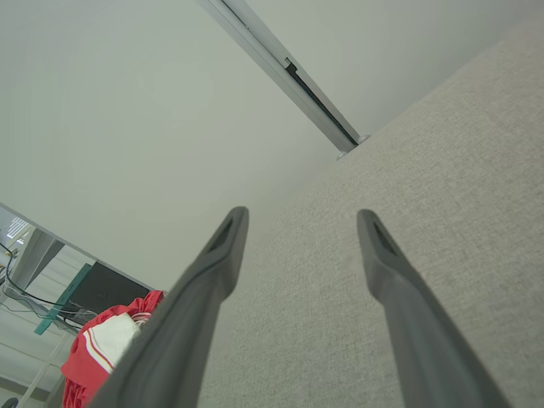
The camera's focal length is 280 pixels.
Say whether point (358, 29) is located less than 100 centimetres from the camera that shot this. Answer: yes
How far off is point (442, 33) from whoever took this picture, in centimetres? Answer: 51.3
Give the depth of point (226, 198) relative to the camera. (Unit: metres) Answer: 0.856
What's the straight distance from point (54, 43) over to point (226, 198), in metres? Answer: 0.536
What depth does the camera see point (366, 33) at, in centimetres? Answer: 54.2
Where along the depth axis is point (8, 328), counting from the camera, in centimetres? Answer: 250.0
